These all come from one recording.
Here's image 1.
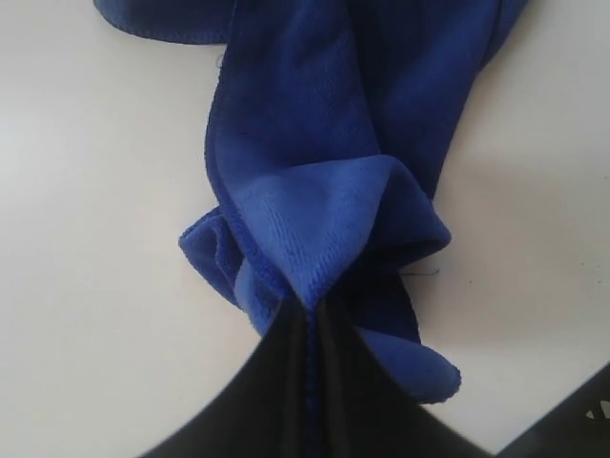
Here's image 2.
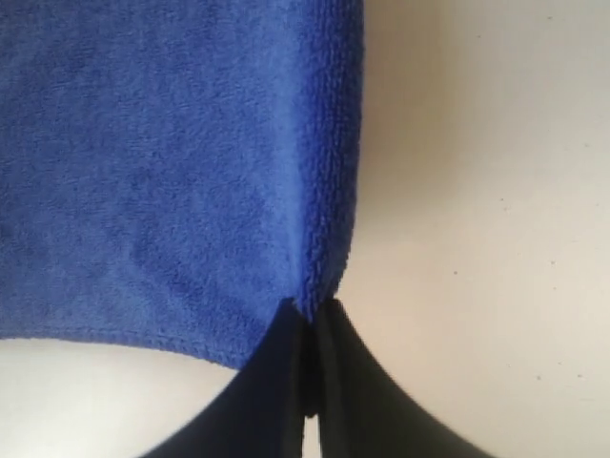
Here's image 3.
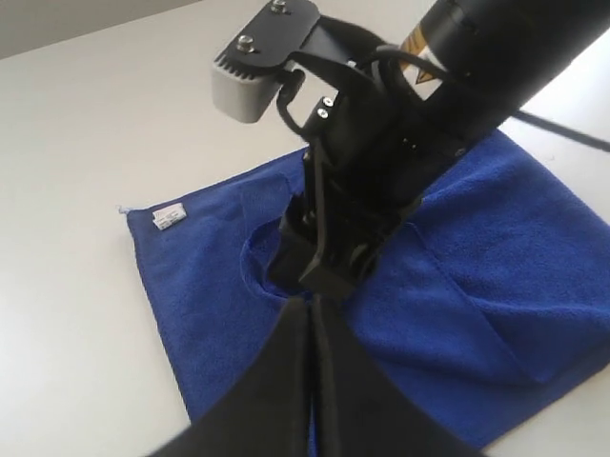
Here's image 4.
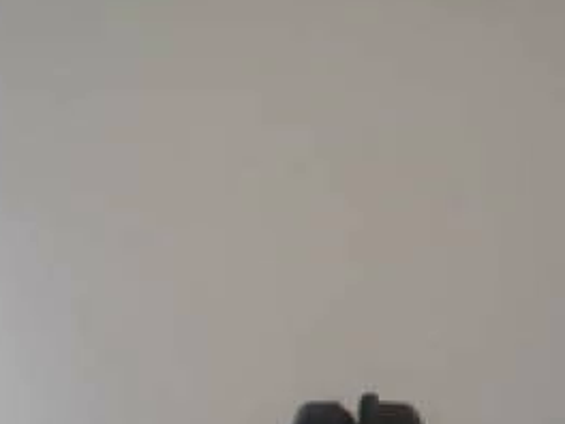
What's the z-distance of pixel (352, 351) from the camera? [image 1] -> That's 89 millimeters.
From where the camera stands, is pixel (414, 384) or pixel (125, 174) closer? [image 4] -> The nearer one is pixel (414, 384).
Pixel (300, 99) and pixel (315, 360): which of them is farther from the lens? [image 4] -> pixel (300, 99)
